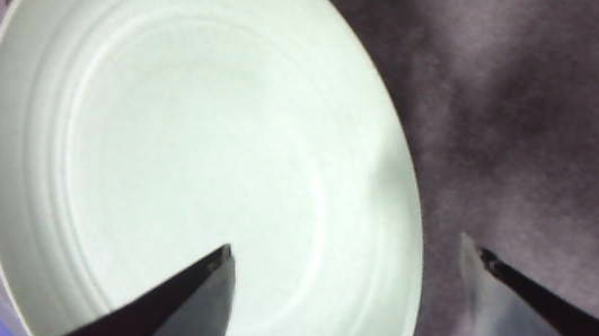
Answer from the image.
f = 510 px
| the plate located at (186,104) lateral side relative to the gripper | left |
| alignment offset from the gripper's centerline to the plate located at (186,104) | left 6.4 centimeters; up 2.1 centimeters |
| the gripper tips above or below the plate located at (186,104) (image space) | below |
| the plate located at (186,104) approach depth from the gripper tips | 7.8 centimeters |
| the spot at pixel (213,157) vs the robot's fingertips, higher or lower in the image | higher |
